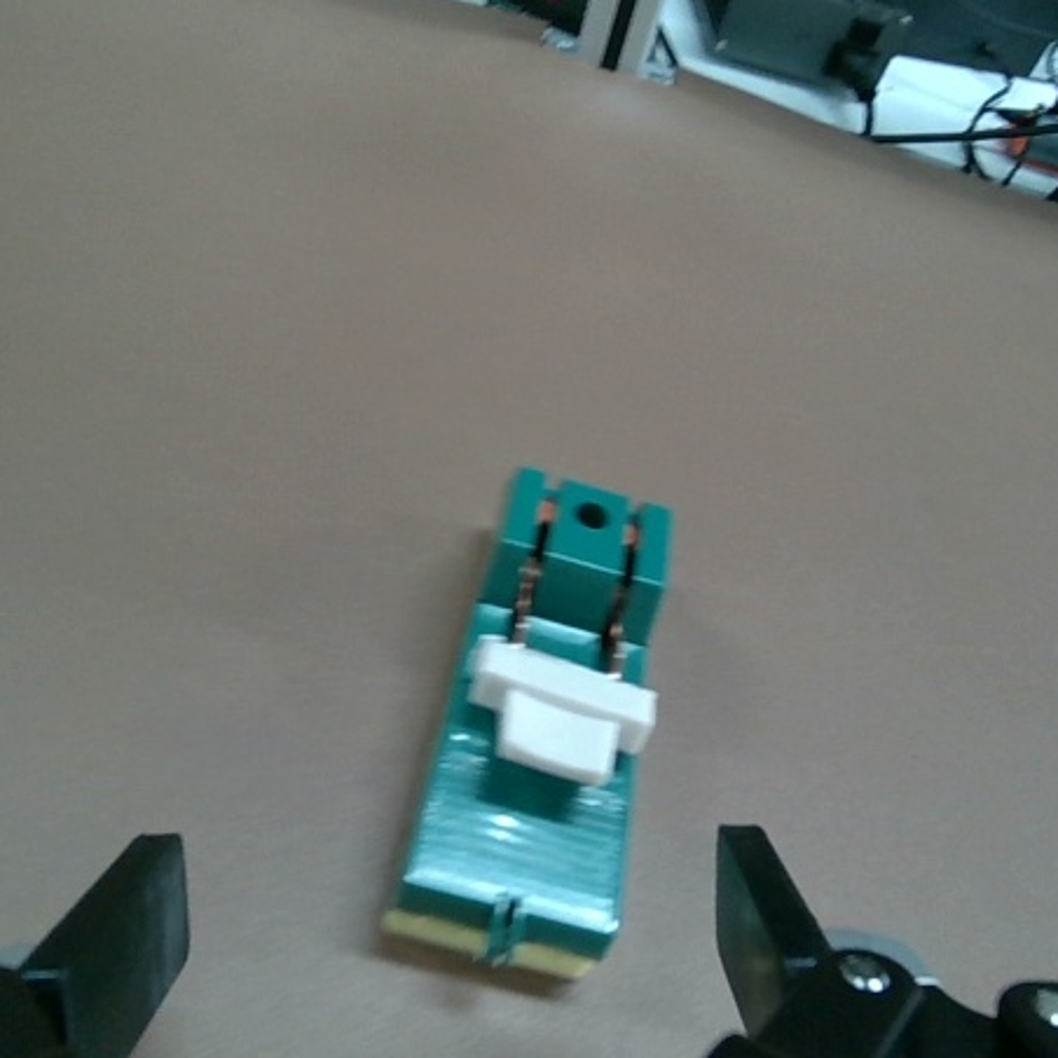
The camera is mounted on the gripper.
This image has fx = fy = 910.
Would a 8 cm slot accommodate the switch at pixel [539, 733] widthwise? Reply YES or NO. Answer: YES
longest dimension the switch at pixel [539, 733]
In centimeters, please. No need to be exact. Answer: It measures roughly 11 cm.
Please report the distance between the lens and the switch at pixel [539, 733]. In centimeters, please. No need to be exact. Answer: It's 18 cm away.
